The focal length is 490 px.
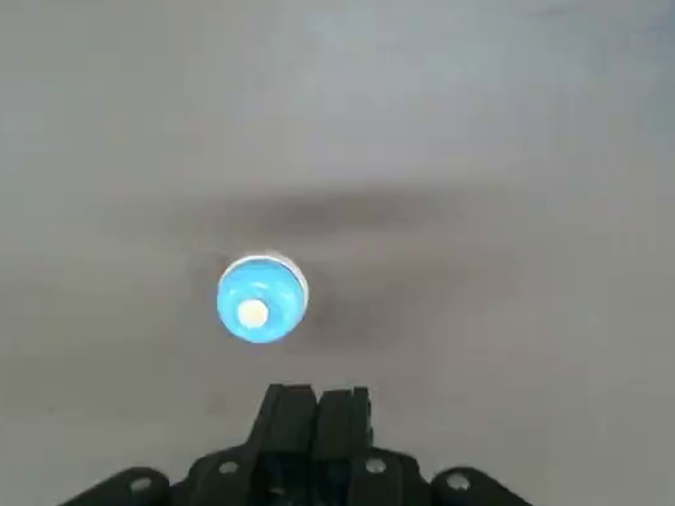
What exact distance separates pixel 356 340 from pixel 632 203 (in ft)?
0.705

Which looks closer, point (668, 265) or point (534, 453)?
point (668, 265)

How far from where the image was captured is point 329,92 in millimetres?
322

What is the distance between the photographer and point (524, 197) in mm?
331

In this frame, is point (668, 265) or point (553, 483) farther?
point (553, 483)

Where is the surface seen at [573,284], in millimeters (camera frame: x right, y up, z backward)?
(168, -23, -343)

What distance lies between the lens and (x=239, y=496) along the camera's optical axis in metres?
0.091

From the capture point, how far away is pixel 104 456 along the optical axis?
1.312ft

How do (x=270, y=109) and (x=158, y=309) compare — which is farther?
(x=158, y=309)

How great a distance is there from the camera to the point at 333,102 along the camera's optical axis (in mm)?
323

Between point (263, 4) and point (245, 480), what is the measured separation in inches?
11.69

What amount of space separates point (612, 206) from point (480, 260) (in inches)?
3.79

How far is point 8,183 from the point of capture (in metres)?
0.349

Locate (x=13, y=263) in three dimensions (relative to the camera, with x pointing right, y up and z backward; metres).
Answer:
(-0.239, -0.008, -0.363)

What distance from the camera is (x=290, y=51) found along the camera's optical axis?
12.48 inches

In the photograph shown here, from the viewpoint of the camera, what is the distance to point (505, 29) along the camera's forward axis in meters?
0.306

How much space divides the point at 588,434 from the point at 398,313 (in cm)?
18.0

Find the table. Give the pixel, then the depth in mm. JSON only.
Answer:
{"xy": [573, 141], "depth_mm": 320}
